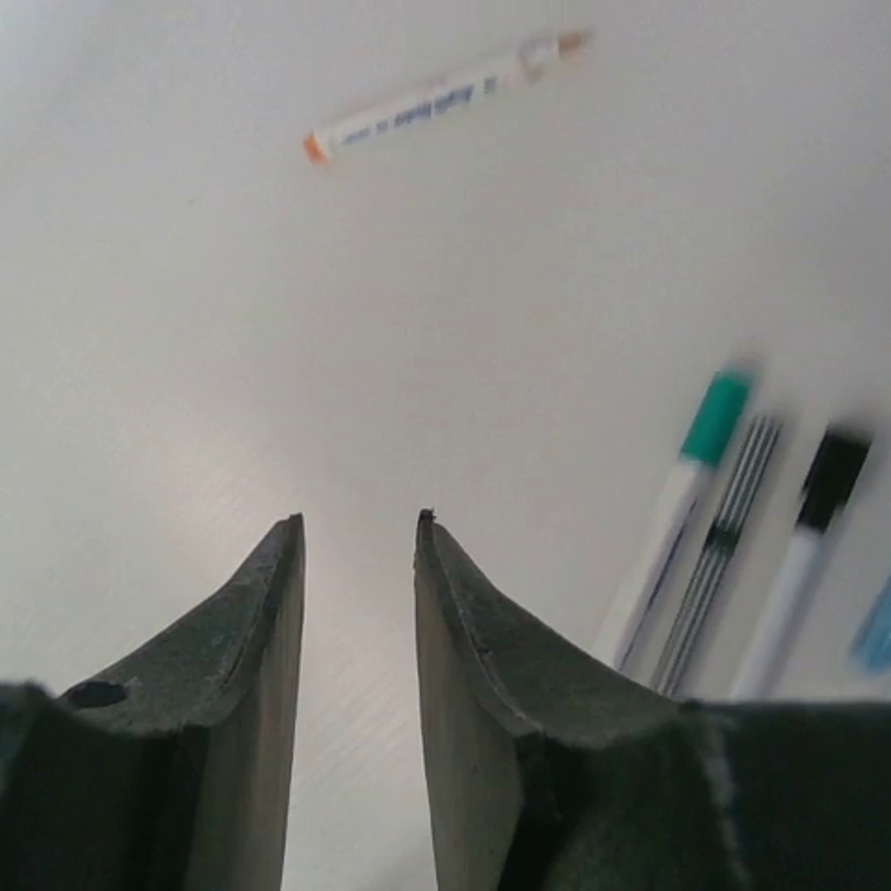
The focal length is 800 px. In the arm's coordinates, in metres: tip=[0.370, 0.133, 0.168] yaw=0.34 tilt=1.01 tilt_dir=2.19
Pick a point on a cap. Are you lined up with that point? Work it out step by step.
Cap: pixel (845, 444)
Going straight down, the gripper lands at: (534, 516)
Gap right in the image ≈ 0.098 m
Gap up in the image ≈ 0.024 m
Image right, in the arm's axes = (cos(yaw), sin(yaw)) = (cos(0.34), sin(0.34)) = (0.943, 0.333)
Image up, in the arm's axes = (-sin(yaw), cos(yaw)) = (-0.333, 0.943)
Move = gap right × image right + gap up × image up = 0.098 × (0.943, 0.333) + 0.024 × (-0.333, 0.943) = (0.084, 0.055) m
New position = tip + move = (0.370, 0.133) + (0.084, 0.055) = (0.454, 0.188) m
Distance to move = √(0.084² + 0.055²) = 0.100 m
Lined up (within 0.02 m)? 0.100 ≥ 0.02, so no
